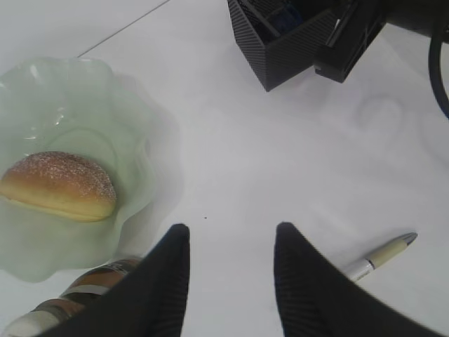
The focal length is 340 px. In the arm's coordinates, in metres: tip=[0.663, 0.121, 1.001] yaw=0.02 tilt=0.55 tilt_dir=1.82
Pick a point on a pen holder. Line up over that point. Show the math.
Pen holder: at (283, 40)
Where the gripper would land: (260, 225)
Gap right in the picture ≈ 0.023 m
Gap up in the picture ≈ 0.147 m
Picture right, in the arm's axes = (cos(yaw), sin(yaw)) = (cos(0.02), sin(0.02)) = (1.000, 0.020)
Picture up, in the arm's axes = (-sin(yaw), cos(yaw)) = (-0.020, 1.000)
Move = gap right * picture right + gap up * picture up = 0.023 * (1.000, 0.020) + 0.147 * (-0.020, 1.000) = (0.020, 0.147) m
Target = tip + move = (0.663, 0.121) + (0.020, 0.147) = (0.683, 0.268) m
Length of the move = sqrt(0.020^2 + 0.147^2) = 0.148 m
Lined up before moving (within 0.02 m)? 0.148 >= 0.02, so no
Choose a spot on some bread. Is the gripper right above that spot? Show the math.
Bread: at (66, 185)
Where the gripper would land: (260, 225)
Gap right in the picture ≈ -0.175 m
Gap up in the picture ≈ 0.037 m
Picture right, in the arm's axes = (cos(yaw), sin(yaw)) = (cos(0.02), sin(0.02)) = (1.000, 0.020)
Picture up, in the arm's axes = (-sin(yaw), cos(yaw)) = (-0.020, 1.000)
Move = gap right * picture right + gap up * picture up = -0.175 * (1.000, 0.020) + 0.037 * (-0.020, 1.000) = (-0.176, 0.034) m
Target = tip + move = (0.663, 0.121) + (-0.176, 0.034) = (0.487, 0.155) m
Length of the move = sqrt((-0.176)^2 + 0.034^2) = 0.179 m
Lined up (within 0.02 m)? 0.179 >= 0.02, so no
